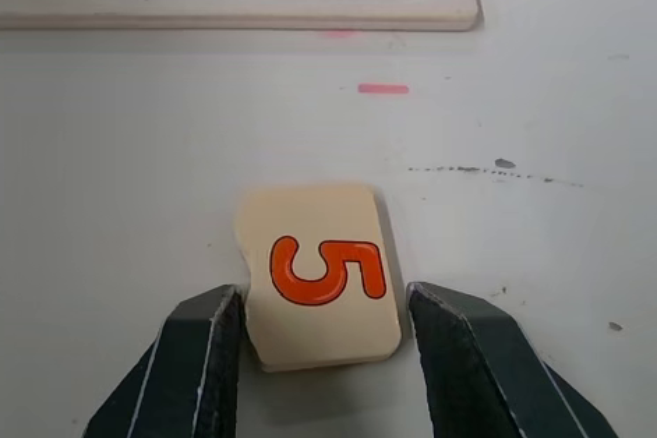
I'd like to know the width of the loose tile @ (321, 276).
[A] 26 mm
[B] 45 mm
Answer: A
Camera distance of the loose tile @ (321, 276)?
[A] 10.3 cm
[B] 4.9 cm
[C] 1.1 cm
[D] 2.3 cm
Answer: A
